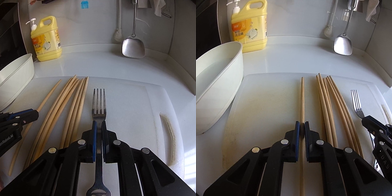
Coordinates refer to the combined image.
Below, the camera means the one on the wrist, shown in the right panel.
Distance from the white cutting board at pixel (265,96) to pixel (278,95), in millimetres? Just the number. 23
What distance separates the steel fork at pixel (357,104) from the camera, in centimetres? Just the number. 15.4
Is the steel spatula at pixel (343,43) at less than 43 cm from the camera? Yes
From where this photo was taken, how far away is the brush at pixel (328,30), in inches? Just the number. 12.3
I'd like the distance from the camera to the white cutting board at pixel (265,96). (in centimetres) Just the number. 16.2
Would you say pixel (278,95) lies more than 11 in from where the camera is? No
